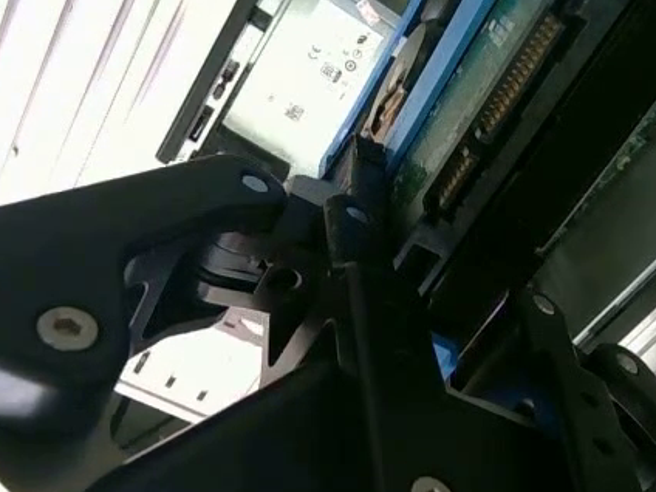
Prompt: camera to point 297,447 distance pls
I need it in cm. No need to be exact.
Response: Roughly 7 cm from the viewpoint.

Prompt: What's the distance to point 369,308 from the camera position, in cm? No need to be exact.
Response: It's about 9 cm away.

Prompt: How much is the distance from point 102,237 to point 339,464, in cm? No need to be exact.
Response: About 4 cm.

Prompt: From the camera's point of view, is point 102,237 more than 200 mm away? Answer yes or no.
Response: No

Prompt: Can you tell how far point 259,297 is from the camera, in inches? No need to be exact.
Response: Around 4 in.

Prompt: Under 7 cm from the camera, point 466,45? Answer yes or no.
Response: No

